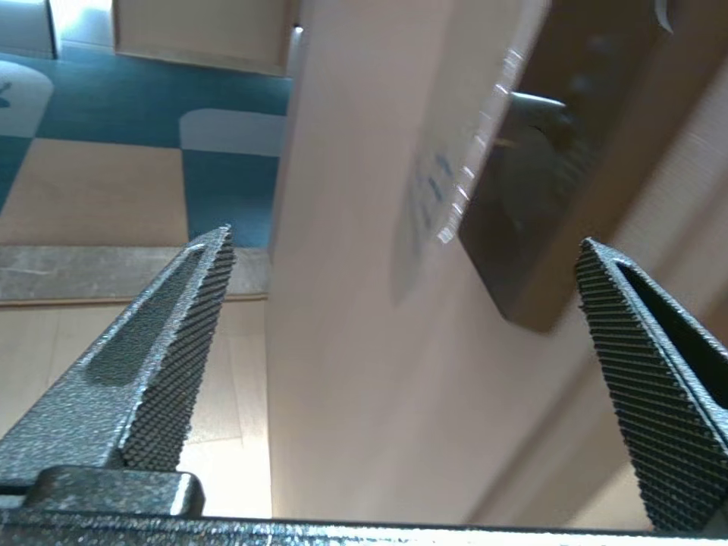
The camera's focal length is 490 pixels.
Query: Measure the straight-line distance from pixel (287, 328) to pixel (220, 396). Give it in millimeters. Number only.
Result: 325
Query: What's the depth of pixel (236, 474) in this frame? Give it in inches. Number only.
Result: 40.2
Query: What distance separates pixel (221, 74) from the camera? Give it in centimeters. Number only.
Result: 272.1
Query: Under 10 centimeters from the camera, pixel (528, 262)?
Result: Nope.
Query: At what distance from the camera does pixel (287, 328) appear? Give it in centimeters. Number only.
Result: 96.0
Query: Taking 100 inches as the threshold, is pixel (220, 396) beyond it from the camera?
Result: Nope.
